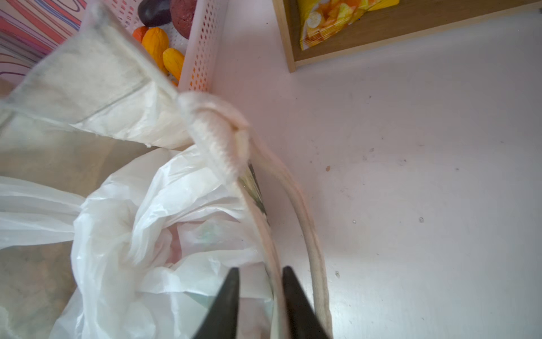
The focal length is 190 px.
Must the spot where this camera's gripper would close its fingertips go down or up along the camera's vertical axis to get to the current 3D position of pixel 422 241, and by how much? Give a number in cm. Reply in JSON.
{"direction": "down", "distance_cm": 3.4}

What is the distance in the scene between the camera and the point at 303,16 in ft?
0.95

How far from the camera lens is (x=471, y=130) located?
237 mm

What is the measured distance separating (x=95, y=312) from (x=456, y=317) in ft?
1.14

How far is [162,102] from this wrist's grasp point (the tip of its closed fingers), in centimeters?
10.3

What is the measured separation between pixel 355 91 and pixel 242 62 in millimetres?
205

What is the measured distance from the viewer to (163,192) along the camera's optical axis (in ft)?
0.43

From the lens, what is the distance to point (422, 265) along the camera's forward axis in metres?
0.23

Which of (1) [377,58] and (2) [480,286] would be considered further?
(1) [377,58]

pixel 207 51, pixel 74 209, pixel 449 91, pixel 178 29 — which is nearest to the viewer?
pixel 74 209

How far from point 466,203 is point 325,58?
0.843 ft

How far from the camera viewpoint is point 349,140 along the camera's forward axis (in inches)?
11.00

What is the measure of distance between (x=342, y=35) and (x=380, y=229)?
267mm

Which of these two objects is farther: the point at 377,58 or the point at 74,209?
the point at 377,58

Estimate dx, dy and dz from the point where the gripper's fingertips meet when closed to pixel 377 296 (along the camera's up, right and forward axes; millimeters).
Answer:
(-102, 151, 147)

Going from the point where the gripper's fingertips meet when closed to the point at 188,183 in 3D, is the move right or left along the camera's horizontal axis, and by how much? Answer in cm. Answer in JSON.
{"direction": "left", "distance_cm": 4.8}

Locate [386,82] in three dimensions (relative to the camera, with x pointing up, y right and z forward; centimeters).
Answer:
(11.9, 18.3, 27.6)

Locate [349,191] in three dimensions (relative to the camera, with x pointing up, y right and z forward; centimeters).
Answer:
(-3.0, 12.7, 26.9)

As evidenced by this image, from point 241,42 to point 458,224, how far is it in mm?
420

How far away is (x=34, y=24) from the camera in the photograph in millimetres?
511

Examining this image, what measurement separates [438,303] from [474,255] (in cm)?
6.7

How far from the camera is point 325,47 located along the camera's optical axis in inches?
11.39

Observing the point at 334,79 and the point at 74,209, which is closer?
the point at 74,209

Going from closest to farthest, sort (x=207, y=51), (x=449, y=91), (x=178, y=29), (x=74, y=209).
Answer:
1. (x=74, y=209)
2. (x=449, y=91)
3. (x=207, y=51)
4. (x=178, y=29)

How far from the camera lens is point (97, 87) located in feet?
0.31

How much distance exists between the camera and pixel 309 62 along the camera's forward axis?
0.990 ft

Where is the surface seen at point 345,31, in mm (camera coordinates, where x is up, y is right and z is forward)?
(194, 128, 284)
